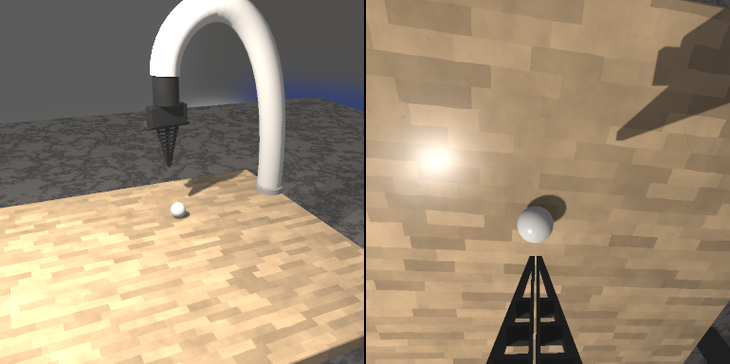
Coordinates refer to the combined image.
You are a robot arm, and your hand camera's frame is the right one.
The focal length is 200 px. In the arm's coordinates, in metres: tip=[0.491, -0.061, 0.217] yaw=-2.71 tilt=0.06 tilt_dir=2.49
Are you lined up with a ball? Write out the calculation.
Ball: pixel (535, 224)
Where the gripper would land: (533, 175)
Error right in the picture ~ 0.002 m
Error up in the picture ~ -0.042 m
Picture right, in the arm's axes = (cos(yaw), sin(yaw)) = (cos(-2.71), sin(-2.71)) = (-0.908, -0.418)
Picture up, in the arm's axes = (-sin(yaw), cos(yaw)) = (0.418, -0.908)
Move = error right * picture right + error up * picture up = 0.002 * (-0.908, -0.418) + (-0.042) * (0.418, -0.908) = (-0.019, 0.037) m
Goal = tip + move = (0.491, -0.061) + (-0.019, 0.037) = (0.472, -0.024) m
Distance to move = sqrt((-0.019)**2 + 0.037**2) = 0.042 m
Lined up (within 0.02 m)? 0.042 >= 0.02, so no
